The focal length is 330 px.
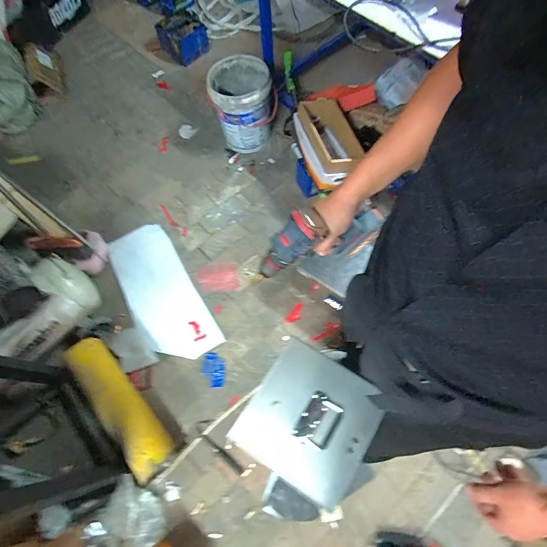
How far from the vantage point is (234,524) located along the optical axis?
3.741 ft

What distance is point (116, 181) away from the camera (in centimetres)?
180.3

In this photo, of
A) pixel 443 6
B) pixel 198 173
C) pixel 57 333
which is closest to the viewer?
pixel 443 6

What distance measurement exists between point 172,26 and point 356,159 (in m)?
1.55

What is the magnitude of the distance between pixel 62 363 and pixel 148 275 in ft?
1.65

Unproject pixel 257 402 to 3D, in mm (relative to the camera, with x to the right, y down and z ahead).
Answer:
(-34, 279, 696)

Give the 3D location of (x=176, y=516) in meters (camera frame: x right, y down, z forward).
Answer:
(-0.350, 0.876, 1.144)

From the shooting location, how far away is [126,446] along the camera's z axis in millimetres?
1163

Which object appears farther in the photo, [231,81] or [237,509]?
[231,81]

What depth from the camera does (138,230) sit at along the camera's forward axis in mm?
1637

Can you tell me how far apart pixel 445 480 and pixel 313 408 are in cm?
89.4

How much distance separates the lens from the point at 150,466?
1.13m

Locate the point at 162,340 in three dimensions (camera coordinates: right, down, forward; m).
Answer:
(-0.486, 0.297, 1.429)

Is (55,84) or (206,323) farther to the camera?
(55,84)

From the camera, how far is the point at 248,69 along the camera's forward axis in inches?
64.54

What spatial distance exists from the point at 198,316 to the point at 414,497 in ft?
3.59

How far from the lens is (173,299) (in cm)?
151.1

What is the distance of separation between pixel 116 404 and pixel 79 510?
0.38 metres

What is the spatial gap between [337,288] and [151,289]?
0.85 m

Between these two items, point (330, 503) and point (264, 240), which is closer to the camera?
point (330, 503)

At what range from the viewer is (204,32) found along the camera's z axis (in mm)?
2232

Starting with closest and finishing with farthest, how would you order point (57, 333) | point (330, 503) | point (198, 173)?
point (330, 503)
point (57, 333)
point (198, 173)

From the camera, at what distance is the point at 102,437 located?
118.4 cm
